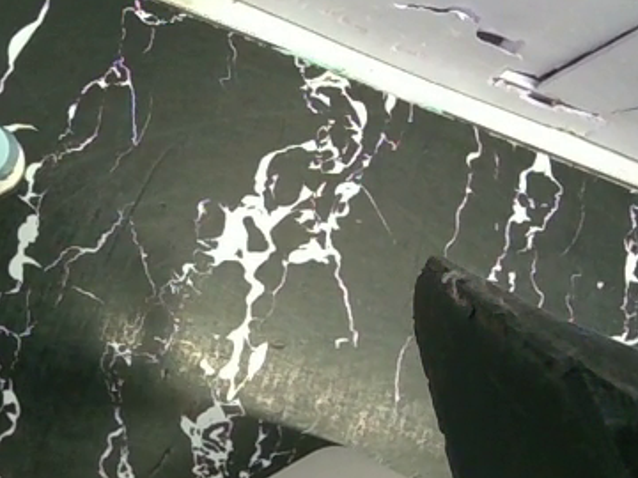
The depth of the point at (548, 146) minus the depth of the point at (61, 22) comes out to 7.5 cm.
The point at (206, 303) has a depth from the camera of 34.2 cm.
The camera sees the point at (316, 100) at a depth of 36.6 cm.
The camera's distance to the point at (68, 80) comes out to 32.9 cm.
Measured point to point, the point at (394, 365) and the point at (548, 146) are 13.8 cm apart.
Measured point to point, the point at (68, 80) and the point at (61, 22) are 2.8 cm apart.
The camera is separated from the point at (172, 459) by 33.2 cm.
